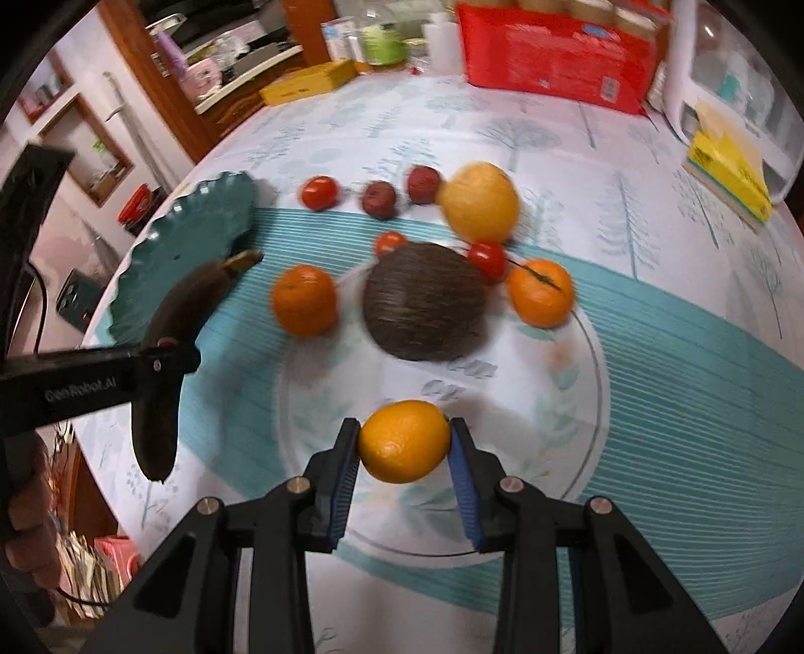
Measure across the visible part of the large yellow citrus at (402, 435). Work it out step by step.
Actual span: about 2.9 cm
Edge pixels: (393, 403), (416, 480)
Span in pixels = sqrt((416 - 393)^2 + (480 - 403)^2) = 80 px
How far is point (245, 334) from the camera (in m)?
0.211
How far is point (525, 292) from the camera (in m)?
0.151
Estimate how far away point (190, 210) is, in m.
0.300
